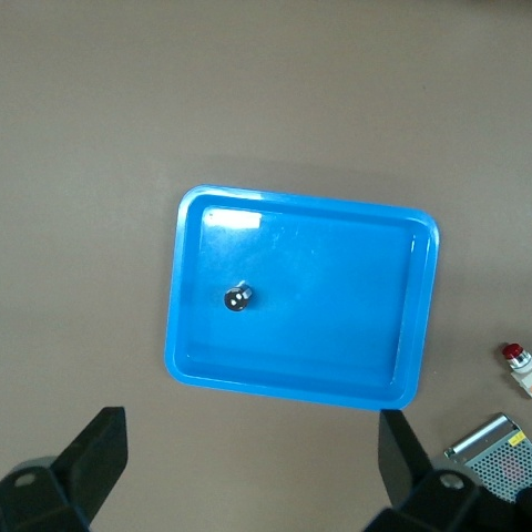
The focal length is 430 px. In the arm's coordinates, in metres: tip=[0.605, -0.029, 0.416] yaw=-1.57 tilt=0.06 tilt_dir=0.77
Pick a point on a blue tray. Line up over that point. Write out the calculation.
Blue tray: pixel (299, 382)
Spot straight below the gripper: (286, 303)
Gap right in the picture ≈ 0.017 m
Gap up in the picture ≈ -0.107 m
Picture right, in the arm's axes = (cos(yaw), sin(yaw)) = (cos(-1.57), sin(-1.57)) = (0.001, -1.000)
Picture up, in the arm's axes = (-sin(yaw), cos(yaw)) = (1.000, 0.001)
Move = gap right × picture right + gap up × picture up = 0.017 × (0.001, -1.000) + (-0.107) × (1.000, 0.001) = (-0.107, -0.017) m
New position = tip + move = (0.605, -0.029) + (-0.107, -0.017) = (0.498, -0.046) m
Length of the move = √((-0.107)² + (-0.017)²) = 0.108 m
Lined up already (within 0.02 m)? 0.108 ≥ 0.02, so no
